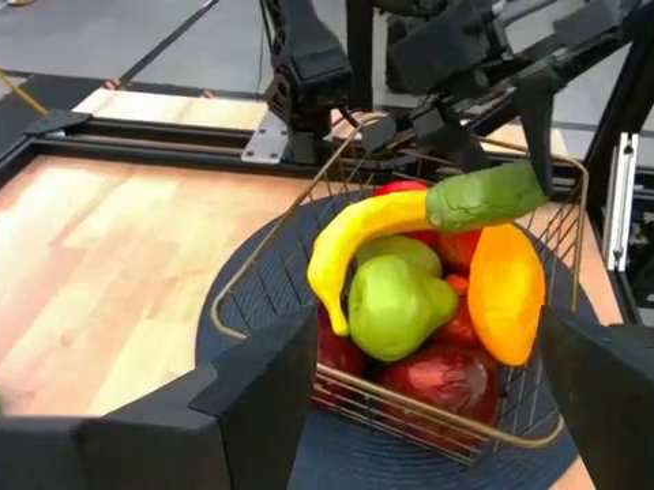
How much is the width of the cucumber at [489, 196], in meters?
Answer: 0.038 m
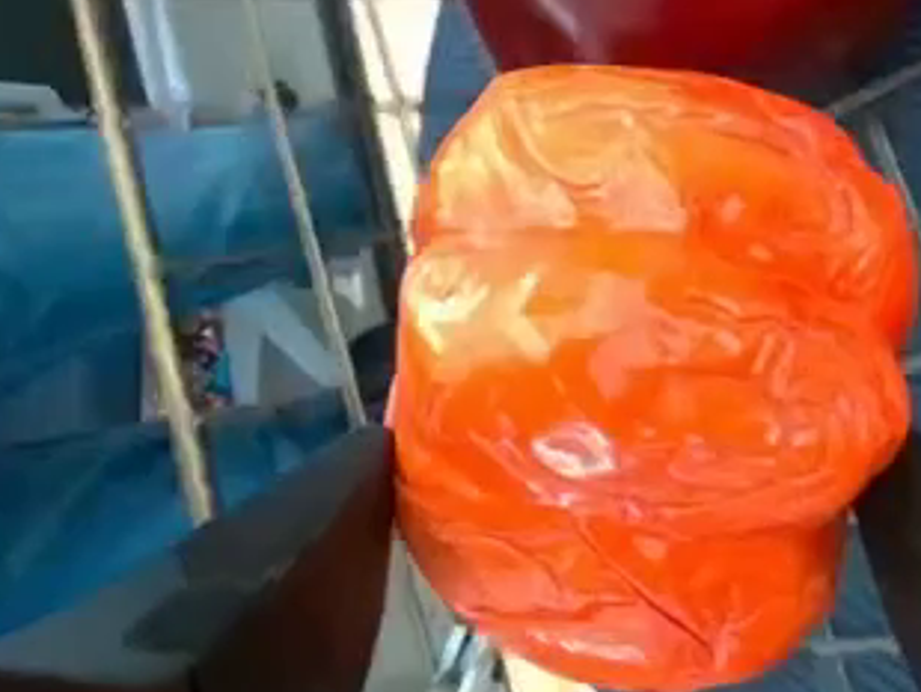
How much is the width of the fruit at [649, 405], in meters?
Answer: 0.049 m
